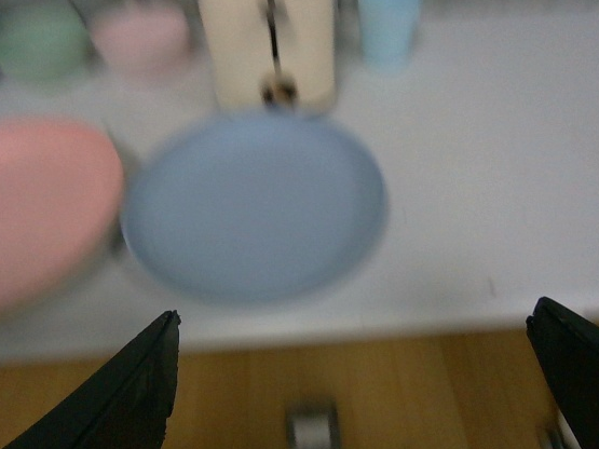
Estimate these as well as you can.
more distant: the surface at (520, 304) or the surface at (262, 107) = The surface at (262, 107)
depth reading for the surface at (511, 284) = 14.2 inches
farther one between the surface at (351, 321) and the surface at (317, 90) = The surface at (317, 90)
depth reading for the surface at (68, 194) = 17.7 inches
